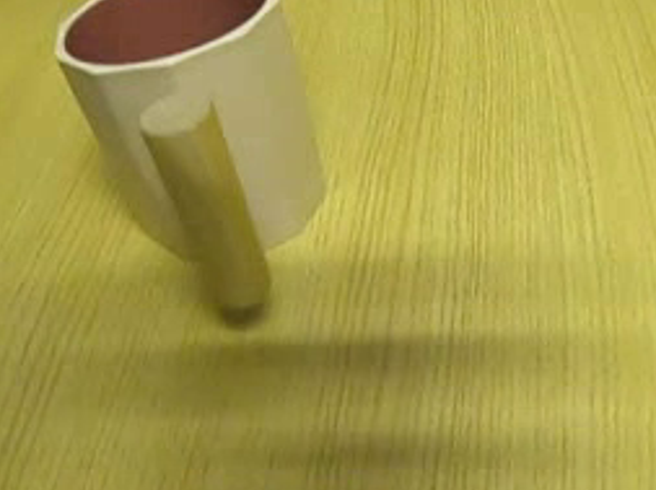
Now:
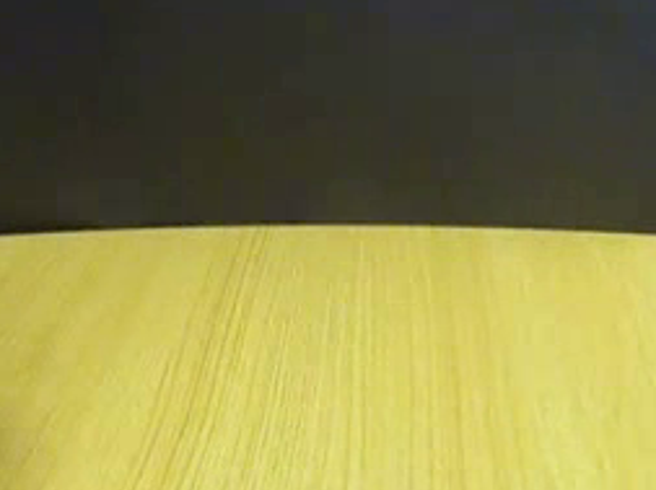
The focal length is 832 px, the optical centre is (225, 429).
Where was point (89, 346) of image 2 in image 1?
[313, 1]
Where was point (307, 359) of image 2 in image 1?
[508, 3]
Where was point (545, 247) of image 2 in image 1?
out of view
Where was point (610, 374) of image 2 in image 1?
out of view
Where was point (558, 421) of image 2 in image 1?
out of view
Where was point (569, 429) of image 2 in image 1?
out of view
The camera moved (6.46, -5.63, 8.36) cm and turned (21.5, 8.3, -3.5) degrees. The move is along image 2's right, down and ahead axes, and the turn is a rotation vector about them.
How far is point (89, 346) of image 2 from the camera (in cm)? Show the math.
In image 1: (313, 1)
Lens distortion: too large to triangulate
Depth ≈ 41.9 cm
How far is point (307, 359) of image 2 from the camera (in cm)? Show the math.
In image 1: (508, 3)
Lens distortion: too large to triangulate
Depth ≈ 38.3 cm
